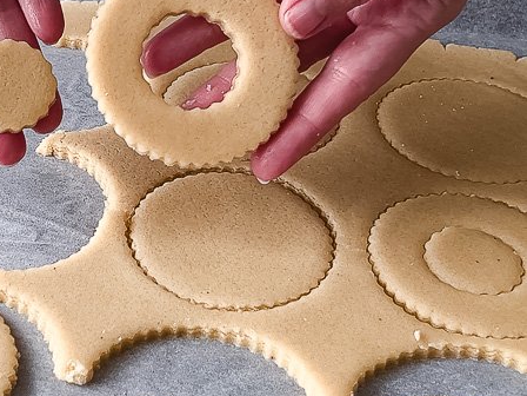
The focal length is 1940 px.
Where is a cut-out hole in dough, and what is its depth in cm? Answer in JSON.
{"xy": [231, 241], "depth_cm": 67.8}
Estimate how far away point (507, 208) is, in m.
0.698
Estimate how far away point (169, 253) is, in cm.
67.2
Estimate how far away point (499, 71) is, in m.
0.774
